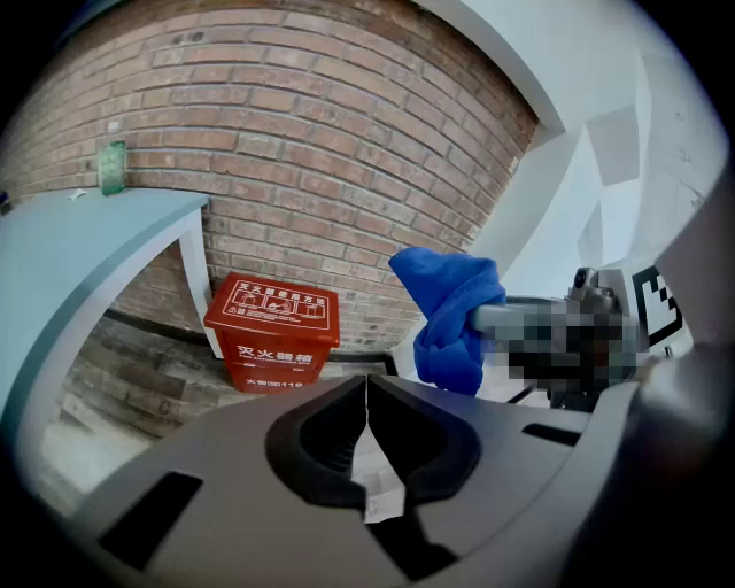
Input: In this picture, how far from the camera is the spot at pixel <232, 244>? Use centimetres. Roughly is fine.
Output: Approx. 45 centimetres.
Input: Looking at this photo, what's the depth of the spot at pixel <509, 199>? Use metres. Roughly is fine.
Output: Approx. 0.50 metres.
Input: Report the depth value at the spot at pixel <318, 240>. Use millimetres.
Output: Approx. 517 millimetres.
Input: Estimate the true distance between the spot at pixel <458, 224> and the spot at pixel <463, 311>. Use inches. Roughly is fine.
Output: Approx. 23 inches.
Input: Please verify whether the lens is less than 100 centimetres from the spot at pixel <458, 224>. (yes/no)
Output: Yes.
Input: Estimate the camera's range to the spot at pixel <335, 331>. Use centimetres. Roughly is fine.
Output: Approx. 49 centimetres.
